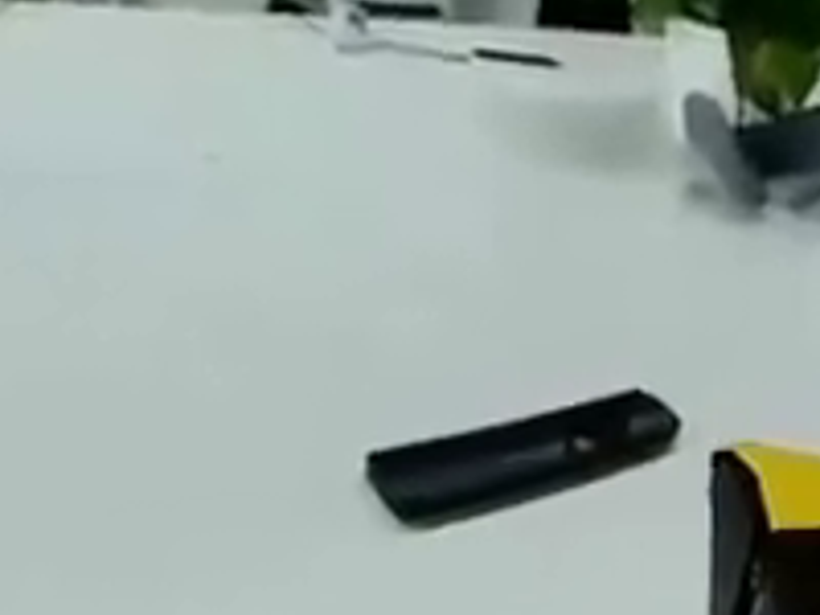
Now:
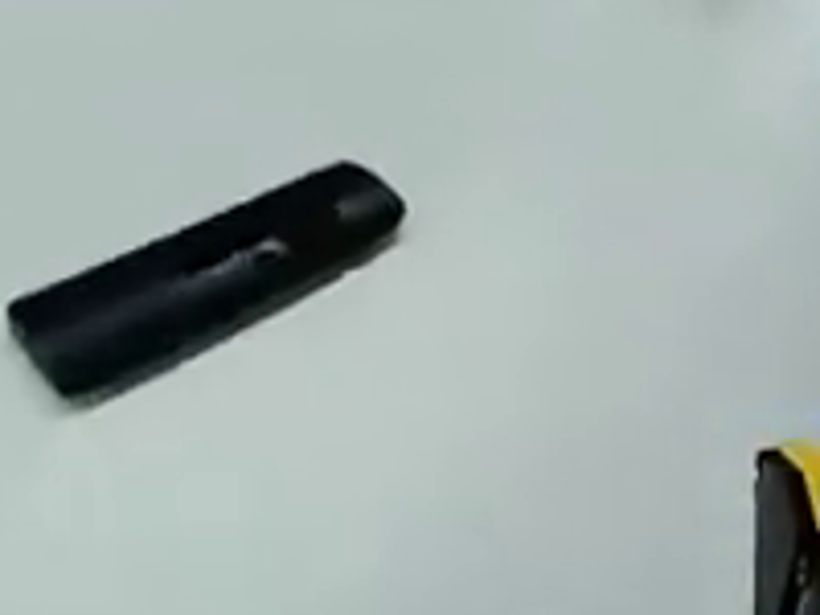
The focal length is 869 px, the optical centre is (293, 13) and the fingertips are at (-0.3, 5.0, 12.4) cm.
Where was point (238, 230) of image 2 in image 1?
[552, 428]
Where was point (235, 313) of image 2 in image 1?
[541, 485]
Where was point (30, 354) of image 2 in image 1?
[381, 493]
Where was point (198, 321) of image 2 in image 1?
[513, 486]
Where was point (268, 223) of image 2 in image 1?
[577, 426]
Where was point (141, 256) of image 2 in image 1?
[477, 435]
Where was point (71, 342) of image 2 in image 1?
[415, 489]
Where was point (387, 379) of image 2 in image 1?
[654, 544]
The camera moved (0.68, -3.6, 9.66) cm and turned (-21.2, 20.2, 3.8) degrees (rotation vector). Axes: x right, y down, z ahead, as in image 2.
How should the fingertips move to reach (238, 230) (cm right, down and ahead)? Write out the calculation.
Match in image 1: (552, 428)
Lens distortion: too large to triangulate
Depth by eye ≈ 29.3 cm
Right of the camera ≈ -1.9 cm
Down from the camera ≈ 7.5 cm
Offset = (right, down, depth) - fingertips = (-1.9, 7.5, 29.3) - (-0.3, 5.0, 12.4) = (-1.6, 2.5, 16.9) cm
Would closing now pinch that exact spot? no
